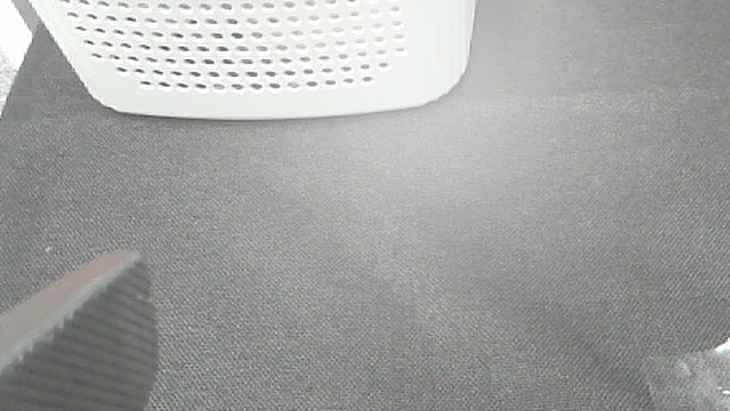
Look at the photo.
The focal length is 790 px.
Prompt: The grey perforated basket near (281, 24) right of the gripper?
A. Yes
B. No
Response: B.

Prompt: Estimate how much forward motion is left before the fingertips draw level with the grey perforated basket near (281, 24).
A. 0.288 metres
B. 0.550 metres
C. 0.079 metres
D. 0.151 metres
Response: A.

